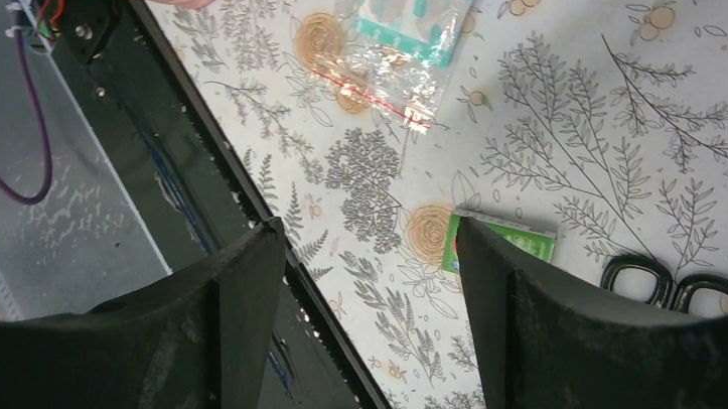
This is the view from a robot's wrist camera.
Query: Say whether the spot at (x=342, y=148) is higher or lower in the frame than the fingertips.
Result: higher
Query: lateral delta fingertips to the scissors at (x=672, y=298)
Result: right: 153 mm
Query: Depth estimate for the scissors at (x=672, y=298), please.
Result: 219 mm
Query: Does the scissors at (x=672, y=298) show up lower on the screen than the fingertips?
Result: yes
